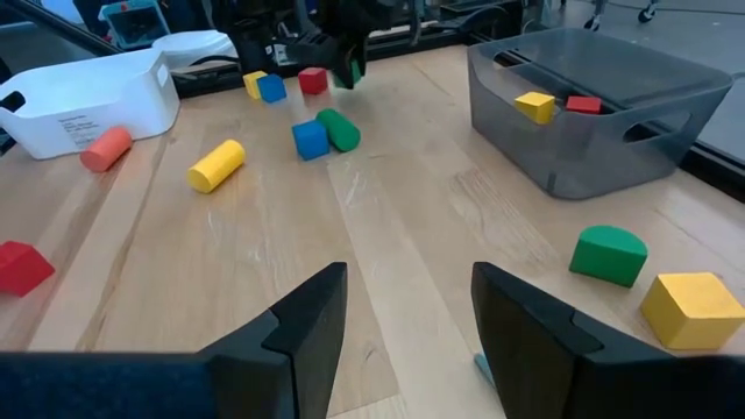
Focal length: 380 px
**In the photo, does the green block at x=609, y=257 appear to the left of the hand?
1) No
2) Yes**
1

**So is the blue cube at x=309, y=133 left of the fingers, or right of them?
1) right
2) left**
2

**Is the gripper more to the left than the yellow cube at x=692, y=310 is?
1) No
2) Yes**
2

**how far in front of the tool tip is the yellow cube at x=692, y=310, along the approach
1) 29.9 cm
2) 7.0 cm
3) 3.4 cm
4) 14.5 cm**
2

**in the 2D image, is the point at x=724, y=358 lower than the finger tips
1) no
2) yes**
2

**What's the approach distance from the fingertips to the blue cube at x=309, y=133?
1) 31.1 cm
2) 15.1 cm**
1

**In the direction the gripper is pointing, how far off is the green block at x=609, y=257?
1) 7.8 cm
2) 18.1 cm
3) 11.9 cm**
3

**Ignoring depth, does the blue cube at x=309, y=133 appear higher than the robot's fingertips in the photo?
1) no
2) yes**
2

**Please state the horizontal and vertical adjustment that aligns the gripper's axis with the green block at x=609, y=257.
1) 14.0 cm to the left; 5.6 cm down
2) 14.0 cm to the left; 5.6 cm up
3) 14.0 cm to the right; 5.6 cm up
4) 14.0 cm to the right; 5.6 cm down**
4

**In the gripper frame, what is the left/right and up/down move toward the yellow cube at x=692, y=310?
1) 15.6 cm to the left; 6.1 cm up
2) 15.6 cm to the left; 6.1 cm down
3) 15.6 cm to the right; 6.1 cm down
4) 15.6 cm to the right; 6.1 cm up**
3

